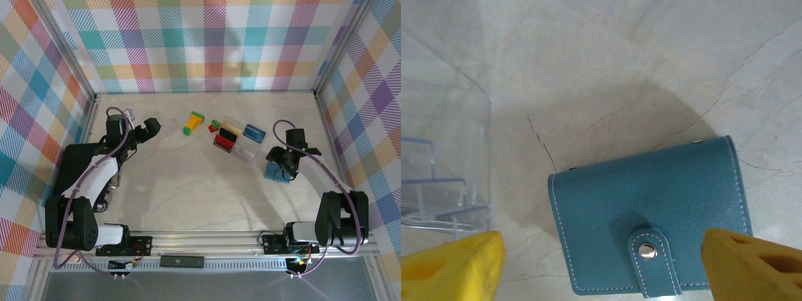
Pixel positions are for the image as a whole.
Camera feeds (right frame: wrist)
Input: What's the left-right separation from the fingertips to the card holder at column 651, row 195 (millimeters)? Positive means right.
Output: 27
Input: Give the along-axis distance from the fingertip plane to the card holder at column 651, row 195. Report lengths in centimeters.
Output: 3.9
